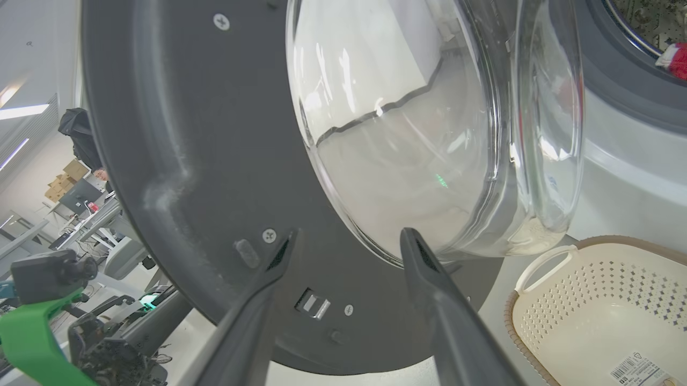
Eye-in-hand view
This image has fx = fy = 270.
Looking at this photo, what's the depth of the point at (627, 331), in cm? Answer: approximately 37.1 cm
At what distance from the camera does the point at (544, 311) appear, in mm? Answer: approximately 371 mm
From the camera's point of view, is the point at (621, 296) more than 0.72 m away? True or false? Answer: false
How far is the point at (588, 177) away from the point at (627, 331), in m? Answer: approximately 0.247 m
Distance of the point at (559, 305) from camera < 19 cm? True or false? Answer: false
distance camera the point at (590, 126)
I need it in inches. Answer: approximately 12.4 in
